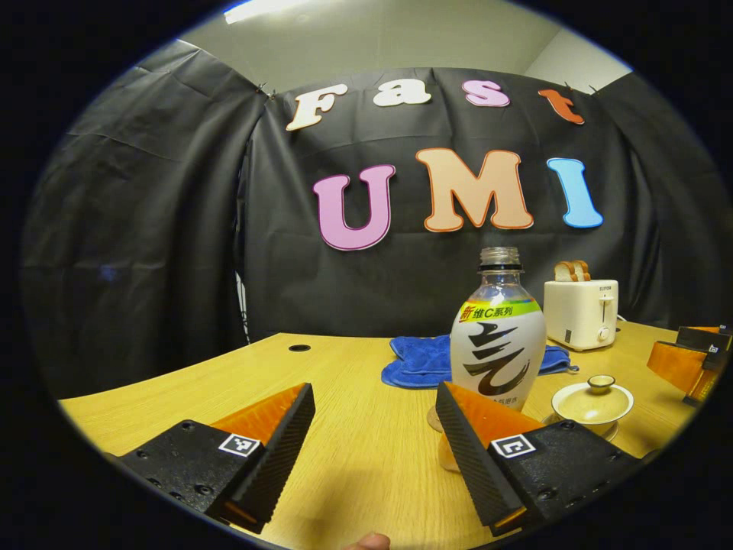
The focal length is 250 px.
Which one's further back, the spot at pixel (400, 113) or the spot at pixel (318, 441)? The spot at pixel (400, 113), I'd say.
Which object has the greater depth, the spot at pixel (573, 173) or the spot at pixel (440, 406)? The spot at pixel (573, 173), by depth.
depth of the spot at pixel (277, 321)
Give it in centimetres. About 80 cm from the camera.
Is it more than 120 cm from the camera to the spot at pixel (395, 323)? no
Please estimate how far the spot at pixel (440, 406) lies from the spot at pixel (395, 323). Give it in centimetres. It's about 62 cm.
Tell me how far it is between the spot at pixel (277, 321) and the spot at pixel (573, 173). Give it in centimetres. About 122 cm, straight-line.
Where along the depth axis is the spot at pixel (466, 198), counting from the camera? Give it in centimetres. Roughly 67 cm.
